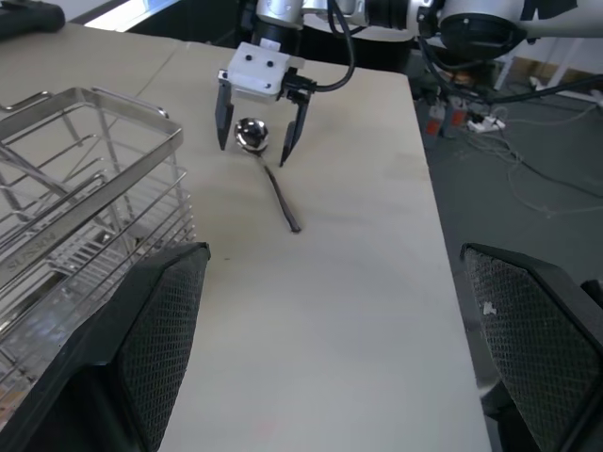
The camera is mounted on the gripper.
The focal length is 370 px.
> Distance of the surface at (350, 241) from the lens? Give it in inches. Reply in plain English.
Close to 14.3 inches.
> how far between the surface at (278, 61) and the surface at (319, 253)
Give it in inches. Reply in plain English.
Estimated: 7.3 inches.
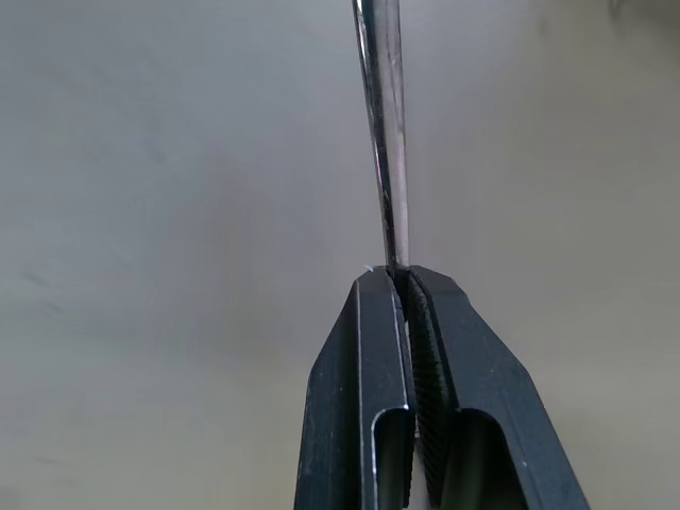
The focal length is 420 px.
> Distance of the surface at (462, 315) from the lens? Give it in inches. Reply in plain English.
Close to 2.9 inches.
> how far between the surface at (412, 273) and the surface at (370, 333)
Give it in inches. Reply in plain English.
Estimated: 1.0 inches.
